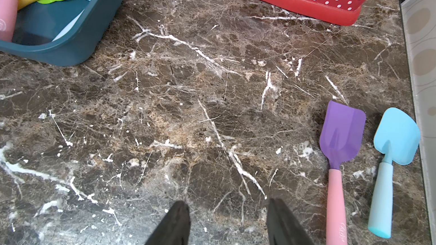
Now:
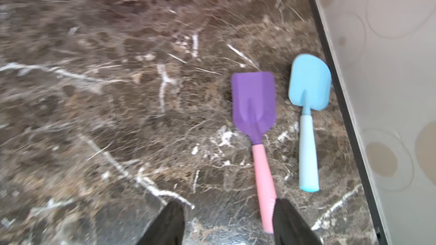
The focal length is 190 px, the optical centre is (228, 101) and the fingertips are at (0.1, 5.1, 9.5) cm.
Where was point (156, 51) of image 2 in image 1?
[267, 61]
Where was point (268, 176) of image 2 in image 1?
[342, 203]
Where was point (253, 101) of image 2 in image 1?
[339, 131]
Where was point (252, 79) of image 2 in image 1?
[344, 112]
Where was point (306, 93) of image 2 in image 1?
[390, 144]
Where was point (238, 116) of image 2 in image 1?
[323, 139]
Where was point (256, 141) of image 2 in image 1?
[335, 166]
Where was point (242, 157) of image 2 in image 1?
[317, 176]
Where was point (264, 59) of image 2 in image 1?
[354, 99]
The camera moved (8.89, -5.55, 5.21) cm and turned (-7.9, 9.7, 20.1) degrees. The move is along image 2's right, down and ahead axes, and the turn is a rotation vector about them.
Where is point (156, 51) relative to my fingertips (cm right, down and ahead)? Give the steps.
In image 1: (267, 61)
Lens distortion: small
With the camera's turn undone = (267, 61) rotated by (7.9, -9.7, -20.1) degrees = (215, 28)
Shift in x = 215 - 156 = 59 px
Pixels from centre = 215 - 228 = -13 px
Depth = (focal length · move right - pixels from centre · move ahead) / shift = (190 · 8.89 - (-13) · 5.21) / 59 = (1689.1 - (-67.73)) / 59 = 1756.83 / 59 = 29.8 cm
Right of the camera ≈ -11.4 cm
Down from the camera ≈ -7.3 cm
From the fingertips = (right, down, depth) - fingertips = (-11.4, -7.3, 29.8) - (0.1, 5.1, 9.5) = (-11.5, -12.4, 20.3) cm
Between the fingers? no
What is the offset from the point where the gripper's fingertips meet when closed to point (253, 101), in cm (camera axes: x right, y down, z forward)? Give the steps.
In image 1: (339, 131)
Lens distortion: small
With the camera's turn undone = (339, 131) rotated by (7.9, -9.7, -20.1) degrees = (299, 72)
Shift in x = 299 - 253 = 46 px
Pixels from centre = 299 - 228 = 71 px
Depth = (focal length · move right - pixels from centre · move ahead) / shift = (190 · 8.89 - 71 · 5.21) / 46 = (1689.1 - 369.91) / 46 = 1319.19 / 46 = 28.7 cm
Right of the camera = (x - centre x) · depth / focal length = (253 - 228) · 28.7 / 190 = 3.8 cm
Down from the camera = (y - centre y) · depth / focal length = (101 - 101) · 28.7 / 190 = 0.0 cm
From the fingertips = (right, down, depth) - fingertips = (3.8, 0.0, 28.7) - (0.1, 5.1, 9.5) = (3.7, -5.1, 19.2) cm
Between the fingers? no
